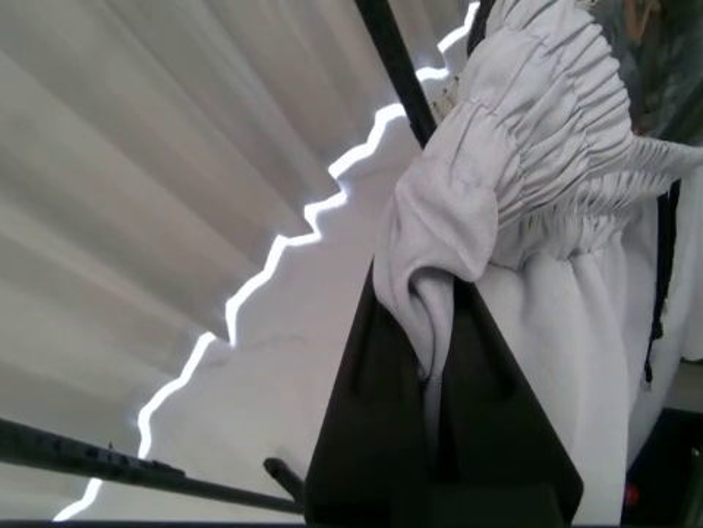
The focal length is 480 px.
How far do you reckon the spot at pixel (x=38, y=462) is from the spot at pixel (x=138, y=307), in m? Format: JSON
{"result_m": 0.81}
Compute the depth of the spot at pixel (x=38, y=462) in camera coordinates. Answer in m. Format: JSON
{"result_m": 0.55}
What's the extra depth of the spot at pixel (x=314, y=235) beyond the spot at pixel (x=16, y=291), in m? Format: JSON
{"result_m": 0.48}
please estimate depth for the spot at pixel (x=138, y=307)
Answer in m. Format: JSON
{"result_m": 1.32}
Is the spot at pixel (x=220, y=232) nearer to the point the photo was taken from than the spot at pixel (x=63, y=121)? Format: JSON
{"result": false}
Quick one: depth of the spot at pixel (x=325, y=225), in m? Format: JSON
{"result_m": 1.57}
